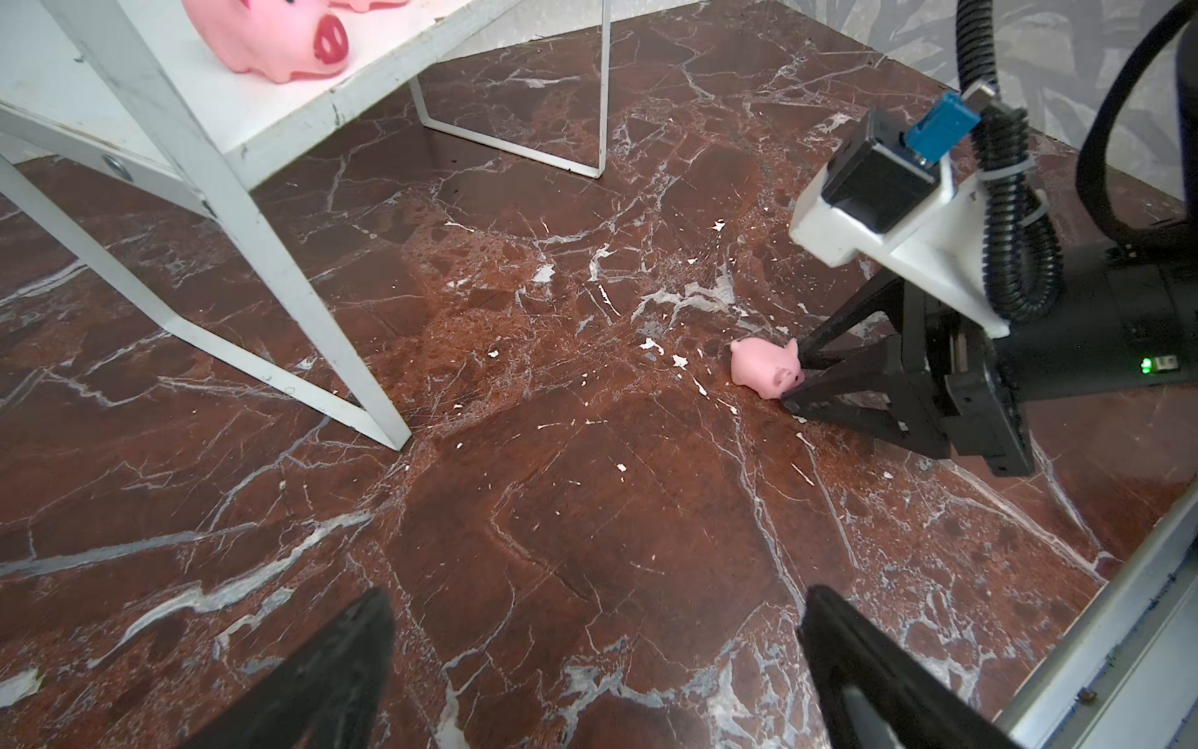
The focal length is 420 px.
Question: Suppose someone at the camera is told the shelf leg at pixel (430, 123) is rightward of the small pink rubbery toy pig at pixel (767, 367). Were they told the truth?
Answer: no

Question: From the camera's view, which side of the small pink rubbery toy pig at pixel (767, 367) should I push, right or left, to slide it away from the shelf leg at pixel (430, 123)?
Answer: left

